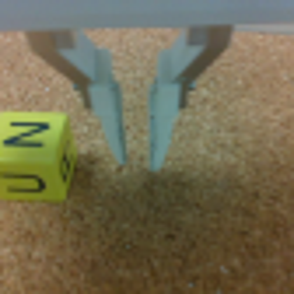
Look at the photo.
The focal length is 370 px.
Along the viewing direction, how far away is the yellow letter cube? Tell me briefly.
It's 178 millimeters away.
